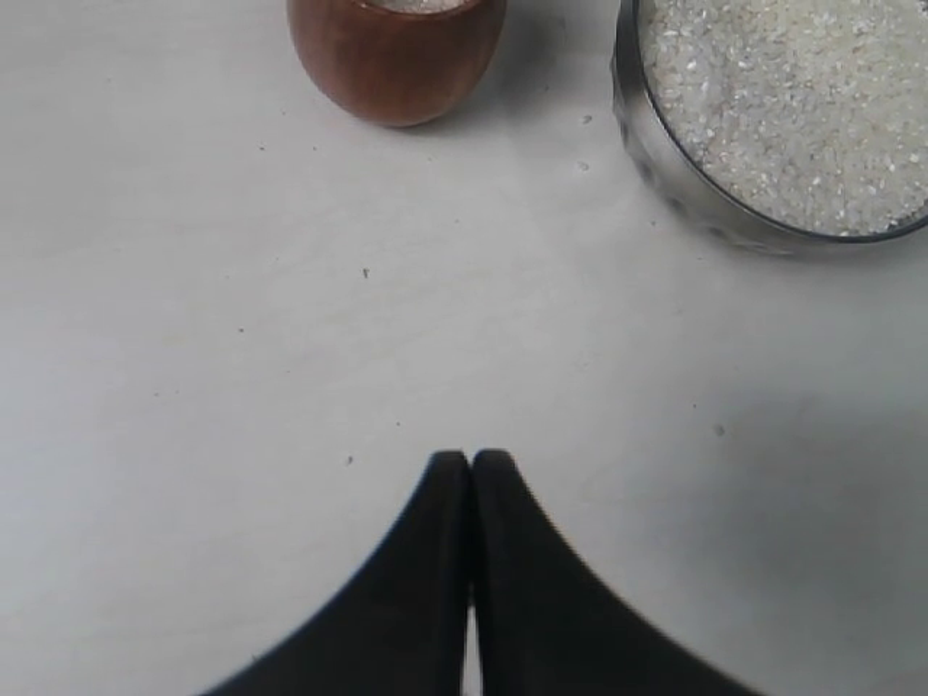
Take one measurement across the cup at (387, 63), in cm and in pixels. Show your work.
Physical size ~ 6.6 cm
Edge pixels: (302, 63), (489, 63)
Size in pixels = 489 - 302 = 187 px
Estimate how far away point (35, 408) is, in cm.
24.3
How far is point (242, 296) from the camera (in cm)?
26.3
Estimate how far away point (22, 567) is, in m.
0.23
